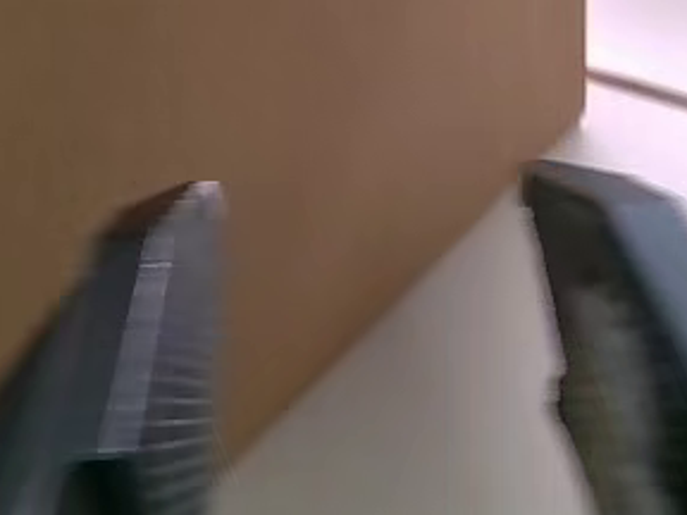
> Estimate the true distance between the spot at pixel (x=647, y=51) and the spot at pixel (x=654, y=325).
7.5 in
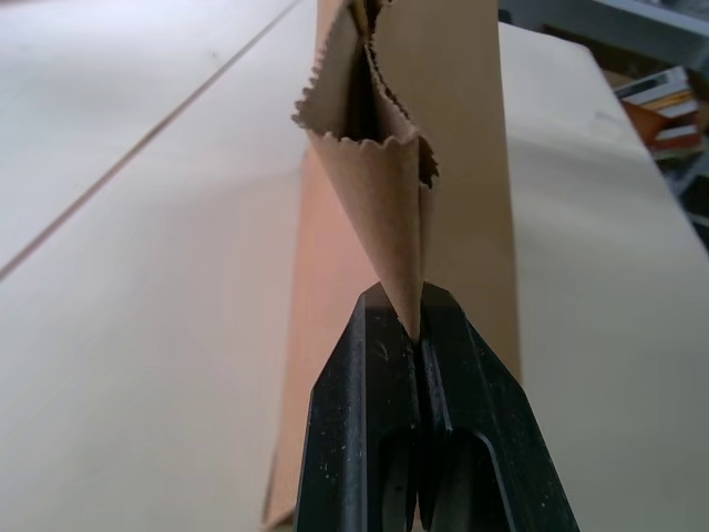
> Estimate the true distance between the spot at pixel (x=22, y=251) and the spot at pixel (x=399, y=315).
7.4 in
